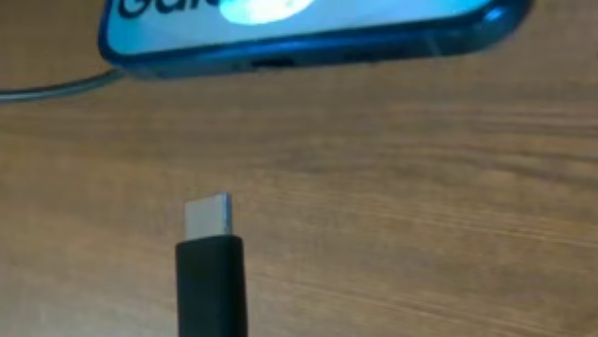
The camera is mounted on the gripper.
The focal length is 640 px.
What's the camera depth reading for the charger located at (207, 306)?
(a) 55 mm
(b) 93 mm

b

Does the point at (510, 111) or the point at (333, 18) sit farther from the camera?
(a) the point at (333, 18)
(b) the point at (510, 111)

b

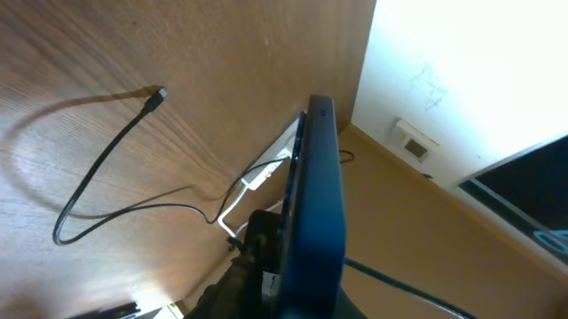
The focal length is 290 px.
What's the camera depth reading for the charger located at (155, 97)?
(a) 271 mm
(b) 1186 mm
(c) 567 mm
(d) 130 mm

a

Does the point at (514, 265) or the point at (147, 262) sit farther from the camera?
(a) the point at (514, 265)
(b) the point at (147, 262)

a

